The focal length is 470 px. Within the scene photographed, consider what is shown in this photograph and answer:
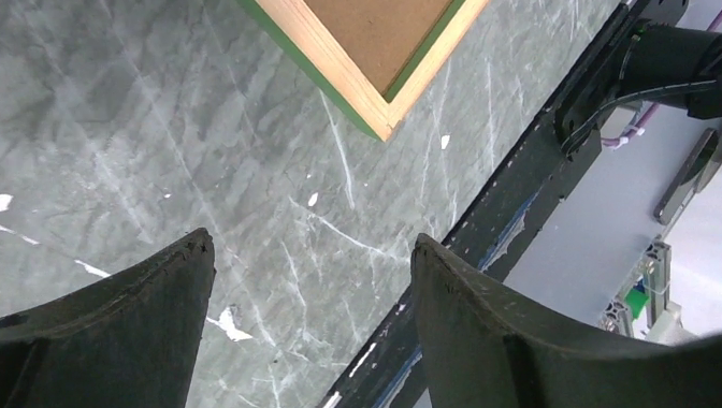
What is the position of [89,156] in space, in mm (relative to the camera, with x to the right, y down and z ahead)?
(-105, -18, 171)

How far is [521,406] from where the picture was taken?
65mm

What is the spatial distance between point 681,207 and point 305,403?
78.3 cm

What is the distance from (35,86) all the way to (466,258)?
32.8cm

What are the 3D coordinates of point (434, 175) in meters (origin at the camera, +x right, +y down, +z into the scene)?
(0.050, -0.020, 0.320)

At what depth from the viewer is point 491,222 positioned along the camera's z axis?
397mm

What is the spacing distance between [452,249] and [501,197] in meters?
0.061

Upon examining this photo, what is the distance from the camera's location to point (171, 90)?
0.181 metres

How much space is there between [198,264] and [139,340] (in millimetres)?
39

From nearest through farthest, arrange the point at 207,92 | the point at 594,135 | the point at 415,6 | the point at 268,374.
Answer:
1. the point at 207,92
2. the point at 415,6
3. the point at 268,374
4. the point at 594,135

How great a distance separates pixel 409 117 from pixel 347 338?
16.3 centimetres

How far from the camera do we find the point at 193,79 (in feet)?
0.608

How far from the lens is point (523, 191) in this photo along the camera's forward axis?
41.0 centimetres

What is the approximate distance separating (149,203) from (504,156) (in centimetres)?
27.0

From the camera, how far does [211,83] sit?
0.191 metres

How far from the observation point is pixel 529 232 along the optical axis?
44.2 cm

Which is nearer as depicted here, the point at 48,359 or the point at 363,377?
the point at 48,359

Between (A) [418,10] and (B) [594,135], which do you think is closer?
(A) [418,10]

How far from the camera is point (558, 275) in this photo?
0.546 metres

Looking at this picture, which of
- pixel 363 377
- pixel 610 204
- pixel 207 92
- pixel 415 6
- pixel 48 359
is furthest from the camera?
pixel 610 204

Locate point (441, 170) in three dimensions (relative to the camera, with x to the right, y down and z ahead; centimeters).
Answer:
(5.4, -2.3, 32.2)

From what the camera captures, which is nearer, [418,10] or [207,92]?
[207,92]

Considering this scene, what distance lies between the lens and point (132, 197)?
0.620ft
